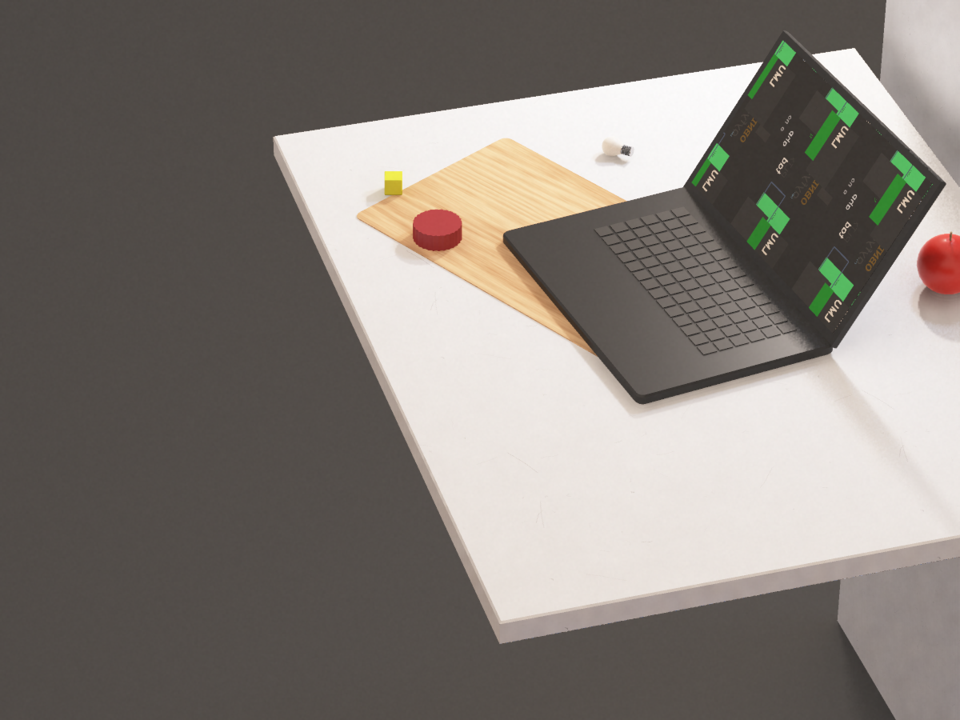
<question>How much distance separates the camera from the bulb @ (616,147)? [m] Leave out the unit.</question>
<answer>3.96</answer>
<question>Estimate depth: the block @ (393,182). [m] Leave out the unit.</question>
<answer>3.89</answer>
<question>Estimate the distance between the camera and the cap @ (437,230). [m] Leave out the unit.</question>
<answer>3.81</answer>
